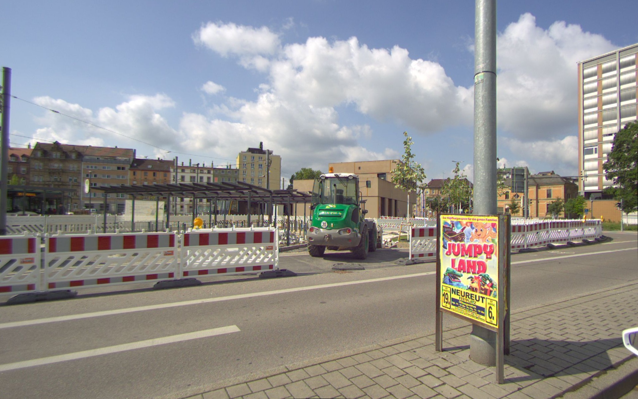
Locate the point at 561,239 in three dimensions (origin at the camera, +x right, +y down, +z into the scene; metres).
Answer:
(11.54, 1.75, 15.74)

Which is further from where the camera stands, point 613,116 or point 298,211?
point 613,116

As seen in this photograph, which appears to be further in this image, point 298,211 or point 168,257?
point 298,211

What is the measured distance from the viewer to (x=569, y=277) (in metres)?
6.99

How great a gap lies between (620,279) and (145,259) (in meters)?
12.2

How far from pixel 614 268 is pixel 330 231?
24.2 feet

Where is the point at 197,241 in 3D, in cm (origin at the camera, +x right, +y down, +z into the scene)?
(-263, 80, 692)

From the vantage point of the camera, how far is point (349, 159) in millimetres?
41186

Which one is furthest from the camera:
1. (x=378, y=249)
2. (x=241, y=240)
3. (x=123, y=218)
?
(x=123, y=218)

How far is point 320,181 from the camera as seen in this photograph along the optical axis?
1099 centimetres

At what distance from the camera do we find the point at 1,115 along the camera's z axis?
1347 cm

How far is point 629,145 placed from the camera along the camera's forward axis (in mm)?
50332

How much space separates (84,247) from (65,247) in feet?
0.88

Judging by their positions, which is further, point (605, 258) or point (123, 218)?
point (123, 218)

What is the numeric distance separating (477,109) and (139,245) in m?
6.24

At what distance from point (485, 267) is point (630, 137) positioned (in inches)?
2413

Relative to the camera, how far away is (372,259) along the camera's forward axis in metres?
9.89

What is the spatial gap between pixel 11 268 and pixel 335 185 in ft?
27.9

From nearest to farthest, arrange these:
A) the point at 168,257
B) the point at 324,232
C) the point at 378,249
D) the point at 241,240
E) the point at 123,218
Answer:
the point at 241,240 < the point at 324,232 < the point at 168,257 < the point at 378,249 < the point at 123,218

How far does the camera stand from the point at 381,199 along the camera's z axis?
33031 millimetres

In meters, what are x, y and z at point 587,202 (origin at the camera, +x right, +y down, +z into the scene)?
(55.63, 0.19, 68.26)

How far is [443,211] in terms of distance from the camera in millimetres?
3073

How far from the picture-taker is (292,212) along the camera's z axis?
3415 centimetres
